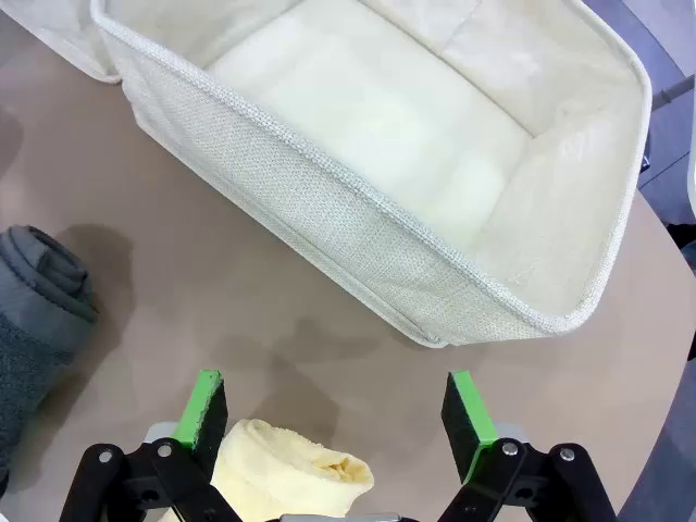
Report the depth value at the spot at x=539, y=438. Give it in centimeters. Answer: 26.1cm
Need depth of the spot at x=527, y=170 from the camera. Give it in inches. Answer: 10.7in
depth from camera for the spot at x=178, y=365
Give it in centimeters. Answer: 22.4cm
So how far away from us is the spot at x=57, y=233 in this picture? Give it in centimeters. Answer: 21.7cm
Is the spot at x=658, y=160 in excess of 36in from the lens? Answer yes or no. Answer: yes
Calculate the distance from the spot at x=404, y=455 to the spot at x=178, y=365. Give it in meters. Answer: 0.156m
